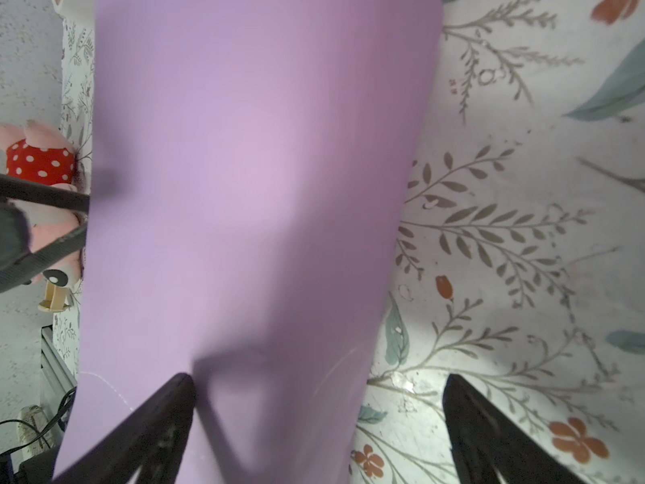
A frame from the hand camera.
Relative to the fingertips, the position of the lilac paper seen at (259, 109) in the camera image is higher.
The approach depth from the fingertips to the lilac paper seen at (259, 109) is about 0.014 metres.
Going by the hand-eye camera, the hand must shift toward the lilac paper up.
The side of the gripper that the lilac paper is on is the left.
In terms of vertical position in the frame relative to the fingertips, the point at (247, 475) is further down.
